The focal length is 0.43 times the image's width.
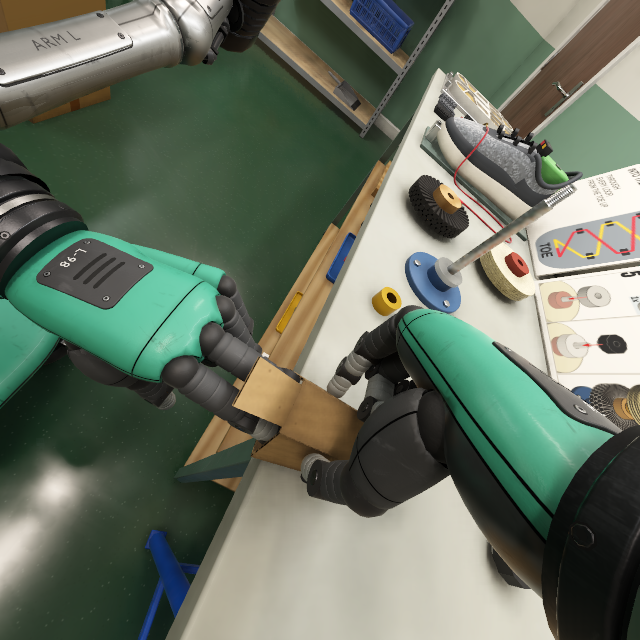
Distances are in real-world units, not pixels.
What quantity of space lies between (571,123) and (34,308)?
1676 millimetres

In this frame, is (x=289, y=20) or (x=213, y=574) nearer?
(x=213, y=574)

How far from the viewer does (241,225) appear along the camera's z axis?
4.589ft

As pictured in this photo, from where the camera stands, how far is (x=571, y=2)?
6.278 feet

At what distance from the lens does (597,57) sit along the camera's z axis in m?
1.273

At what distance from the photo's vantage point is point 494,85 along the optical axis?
2.311 m

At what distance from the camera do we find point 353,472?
0.110m

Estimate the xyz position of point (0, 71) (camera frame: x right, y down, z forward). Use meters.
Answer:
(-0.169, -0.131, 0.155)

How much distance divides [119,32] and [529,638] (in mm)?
526

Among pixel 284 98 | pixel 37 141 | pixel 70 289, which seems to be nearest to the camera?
pixel 70 289

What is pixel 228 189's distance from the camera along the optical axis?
1461mm

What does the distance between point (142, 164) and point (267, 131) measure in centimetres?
88.3

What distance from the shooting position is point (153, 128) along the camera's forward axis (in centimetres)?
139.5

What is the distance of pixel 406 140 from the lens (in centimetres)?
56.4

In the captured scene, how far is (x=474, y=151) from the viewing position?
56.2cm

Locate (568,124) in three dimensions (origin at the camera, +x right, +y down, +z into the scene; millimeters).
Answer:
(976, -767, 1156)

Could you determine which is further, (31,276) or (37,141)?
(37,141)

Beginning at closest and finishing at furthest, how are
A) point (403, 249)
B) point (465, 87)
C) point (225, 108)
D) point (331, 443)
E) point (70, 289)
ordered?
point (70, 289), point (331, 443), point (403, 249), point (465, 87), point (225, 108)

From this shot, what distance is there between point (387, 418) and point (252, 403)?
73 mm

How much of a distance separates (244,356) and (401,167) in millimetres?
471

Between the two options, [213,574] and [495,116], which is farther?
[495,116]

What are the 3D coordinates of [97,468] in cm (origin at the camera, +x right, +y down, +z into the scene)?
(-58.8, 39.3, 77.9)

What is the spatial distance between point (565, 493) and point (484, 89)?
321.5 centimetres
